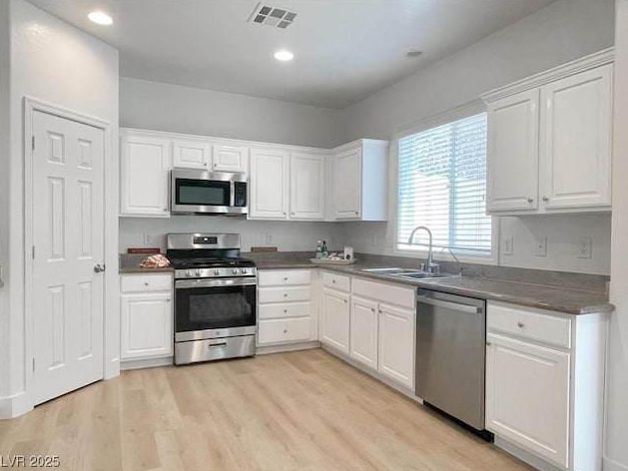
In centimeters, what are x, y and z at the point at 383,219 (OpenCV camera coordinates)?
(74, -18, 447)

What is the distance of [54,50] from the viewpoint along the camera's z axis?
3102mm

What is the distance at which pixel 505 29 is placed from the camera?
3.13 metres

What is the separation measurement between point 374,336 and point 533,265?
1324mm

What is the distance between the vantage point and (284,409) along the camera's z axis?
296 cm

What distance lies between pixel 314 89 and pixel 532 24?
228cm

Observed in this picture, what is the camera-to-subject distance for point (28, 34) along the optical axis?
2.91m

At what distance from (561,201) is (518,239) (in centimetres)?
68

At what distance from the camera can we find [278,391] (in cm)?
329

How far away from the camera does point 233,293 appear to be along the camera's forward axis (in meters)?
4.10

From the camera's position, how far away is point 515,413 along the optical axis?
7.44 ft

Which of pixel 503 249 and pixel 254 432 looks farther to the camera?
pixel 503 249

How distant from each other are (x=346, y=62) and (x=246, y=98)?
151 centimetres

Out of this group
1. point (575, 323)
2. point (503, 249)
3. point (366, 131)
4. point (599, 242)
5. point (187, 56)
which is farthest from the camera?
point (366, 131)

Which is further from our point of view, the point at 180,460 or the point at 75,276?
the point at 75,276

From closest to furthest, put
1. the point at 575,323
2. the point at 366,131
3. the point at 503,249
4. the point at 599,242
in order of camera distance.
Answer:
the point at 575,323 < the point at 599,242 < the point at 503,249 < the point at 366,131

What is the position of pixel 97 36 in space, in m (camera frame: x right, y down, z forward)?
(-1.74, -1.60, 3.39)

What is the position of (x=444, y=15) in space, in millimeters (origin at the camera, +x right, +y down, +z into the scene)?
(915, -1541, 2946)

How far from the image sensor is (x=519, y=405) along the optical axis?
2246mm

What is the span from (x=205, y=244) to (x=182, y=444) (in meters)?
2.38

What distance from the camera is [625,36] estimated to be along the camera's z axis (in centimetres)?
207

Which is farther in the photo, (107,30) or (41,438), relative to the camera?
(107,30)

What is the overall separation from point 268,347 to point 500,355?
2.56 m
